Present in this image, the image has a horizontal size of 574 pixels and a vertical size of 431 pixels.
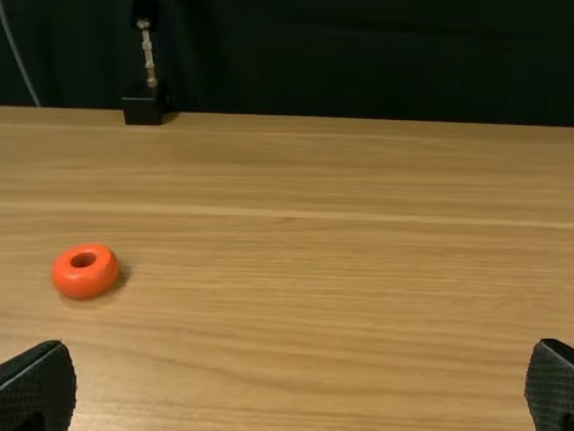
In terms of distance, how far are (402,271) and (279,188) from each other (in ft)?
0.504

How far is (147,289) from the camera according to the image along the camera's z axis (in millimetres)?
338

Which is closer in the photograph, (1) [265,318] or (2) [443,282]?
(1) [265,318]

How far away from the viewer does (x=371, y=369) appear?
0.922 feet

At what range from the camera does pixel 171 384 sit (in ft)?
0.897

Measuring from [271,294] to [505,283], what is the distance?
0.171m

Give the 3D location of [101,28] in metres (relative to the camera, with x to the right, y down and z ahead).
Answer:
(-0.268, -0.270, 0.670)

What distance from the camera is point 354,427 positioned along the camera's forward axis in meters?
0.251

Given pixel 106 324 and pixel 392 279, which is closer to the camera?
pixel 106 324

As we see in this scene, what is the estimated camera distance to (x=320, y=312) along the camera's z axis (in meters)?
0.319

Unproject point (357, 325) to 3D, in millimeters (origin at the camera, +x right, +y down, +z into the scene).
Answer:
(46, 72, 310)

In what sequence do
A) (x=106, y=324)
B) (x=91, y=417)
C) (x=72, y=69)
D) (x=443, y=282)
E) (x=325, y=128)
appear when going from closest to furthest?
(x=91, y=417) < (x=106, y=324) < (x=443, y=282) < (x=325, y=128) < (x=72, y=69)

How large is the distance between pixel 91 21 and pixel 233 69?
0.212 m

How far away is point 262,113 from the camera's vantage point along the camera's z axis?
730 mm

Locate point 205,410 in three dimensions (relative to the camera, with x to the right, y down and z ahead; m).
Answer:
(-0.044, 0.106, 0.259)

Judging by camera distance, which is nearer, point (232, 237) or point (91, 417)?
point (91, 417)

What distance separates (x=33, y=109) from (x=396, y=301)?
54.6 cm

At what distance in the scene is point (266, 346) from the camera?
29.6 centimetres

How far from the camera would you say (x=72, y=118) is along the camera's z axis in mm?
601

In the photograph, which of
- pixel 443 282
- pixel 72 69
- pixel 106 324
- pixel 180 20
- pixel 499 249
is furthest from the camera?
pixel 72 69

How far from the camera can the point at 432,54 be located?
645 millimetres

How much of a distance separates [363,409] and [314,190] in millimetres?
235

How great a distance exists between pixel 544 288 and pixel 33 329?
13.88 inches
